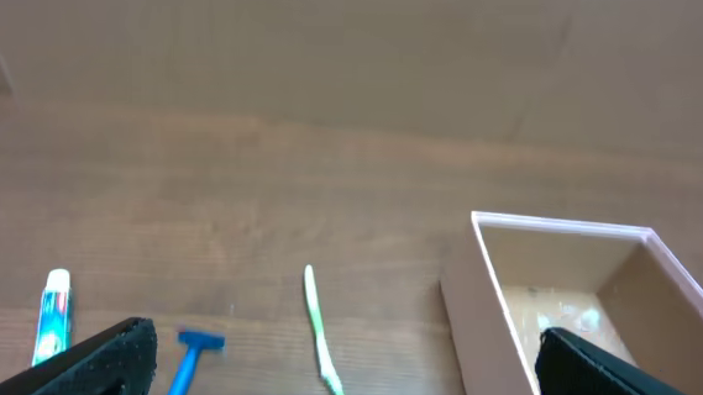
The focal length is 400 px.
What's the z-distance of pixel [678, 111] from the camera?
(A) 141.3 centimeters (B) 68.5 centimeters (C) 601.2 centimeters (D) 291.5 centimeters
(B) 68.5 centimeters
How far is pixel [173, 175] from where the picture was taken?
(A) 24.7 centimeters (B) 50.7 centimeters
(B) 50.7 centimeters
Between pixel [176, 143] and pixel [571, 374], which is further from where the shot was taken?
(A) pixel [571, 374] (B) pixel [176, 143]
(B) pixel [176, 143]
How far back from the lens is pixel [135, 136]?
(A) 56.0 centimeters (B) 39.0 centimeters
(A) 56.0 centimeters
